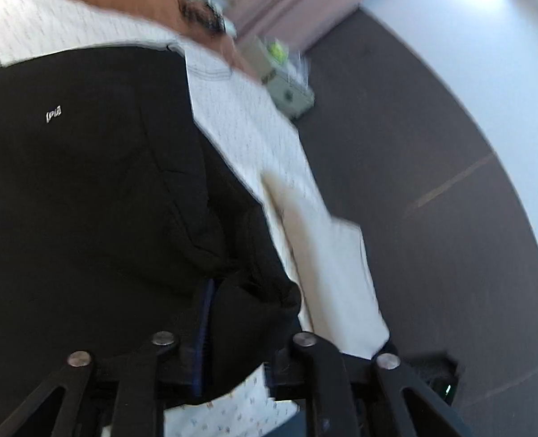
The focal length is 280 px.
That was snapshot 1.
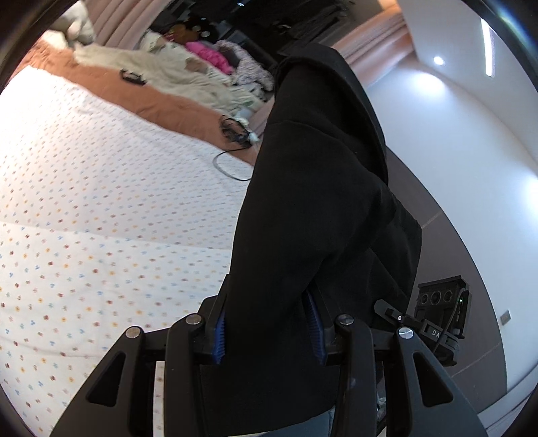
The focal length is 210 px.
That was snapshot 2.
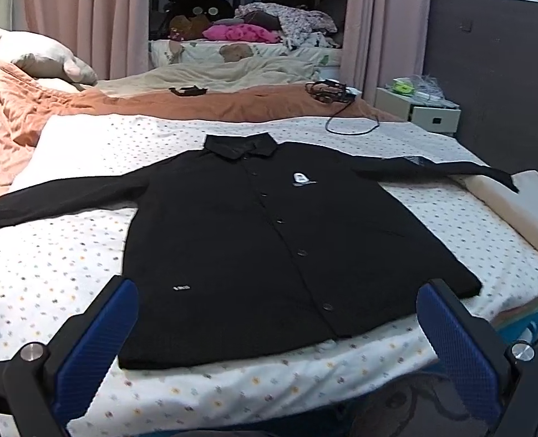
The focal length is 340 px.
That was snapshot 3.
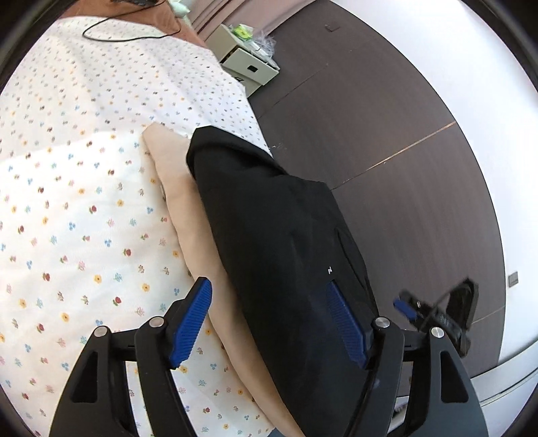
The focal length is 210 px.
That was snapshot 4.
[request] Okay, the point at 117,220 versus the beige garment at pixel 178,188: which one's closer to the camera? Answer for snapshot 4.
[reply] the point at 117,220
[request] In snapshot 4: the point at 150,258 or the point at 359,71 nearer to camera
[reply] the point at 150,258
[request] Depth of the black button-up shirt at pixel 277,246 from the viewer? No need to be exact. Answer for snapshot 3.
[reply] 0.5 m
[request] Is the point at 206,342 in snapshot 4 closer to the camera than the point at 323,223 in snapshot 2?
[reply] nope
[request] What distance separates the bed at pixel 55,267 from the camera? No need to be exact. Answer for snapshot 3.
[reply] 0.4 m
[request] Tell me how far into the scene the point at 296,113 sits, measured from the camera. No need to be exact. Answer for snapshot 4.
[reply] 1.1 m
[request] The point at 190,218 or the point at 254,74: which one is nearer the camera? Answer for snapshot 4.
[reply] the point at 190,218
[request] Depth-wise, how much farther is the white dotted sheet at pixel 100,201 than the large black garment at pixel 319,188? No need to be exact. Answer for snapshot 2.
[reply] 0.2 m
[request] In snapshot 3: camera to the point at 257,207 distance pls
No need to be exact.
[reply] 0.6 m
